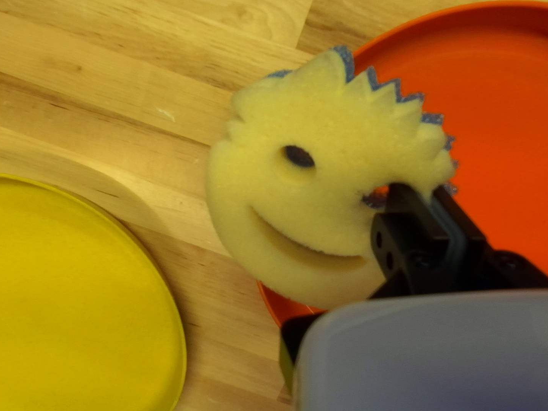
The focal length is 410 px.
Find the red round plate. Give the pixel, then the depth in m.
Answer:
[525, 136], 0.245 m

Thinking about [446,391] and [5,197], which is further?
[5,197]

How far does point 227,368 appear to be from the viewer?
1.016 ft

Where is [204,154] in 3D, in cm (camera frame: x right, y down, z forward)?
(-4.5, -3.3, 25.9)

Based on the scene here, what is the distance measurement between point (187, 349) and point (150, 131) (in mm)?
167

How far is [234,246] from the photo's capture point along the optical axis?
0.177 metres

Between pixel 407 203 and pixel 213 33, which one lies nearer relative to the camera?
pixel 407 203

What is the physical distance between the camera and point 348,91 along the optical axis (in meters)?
0.133

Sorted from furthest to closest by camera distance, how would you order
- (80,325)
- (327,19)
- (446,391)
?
1. (80,325)
2. (327,19)
3. (446,391)

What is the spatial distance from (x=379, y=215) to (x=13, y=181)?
24.0cm

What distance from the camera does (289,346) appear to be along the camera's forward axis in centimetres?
9.6

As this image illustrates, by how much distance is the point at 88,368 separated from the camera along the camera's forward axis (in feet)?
1.022

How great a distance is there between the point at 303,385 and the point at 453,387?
0.023 m

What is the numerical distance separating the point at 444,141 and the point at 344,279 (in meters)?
0.069

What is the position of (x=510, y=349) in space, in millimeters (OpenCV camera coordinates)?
(39, 24, 70)

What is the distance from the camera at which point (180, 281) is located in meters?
0.288

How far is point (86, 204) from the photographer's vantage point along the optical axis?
0.827ft

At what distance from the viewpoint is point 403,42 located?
0.728 feet
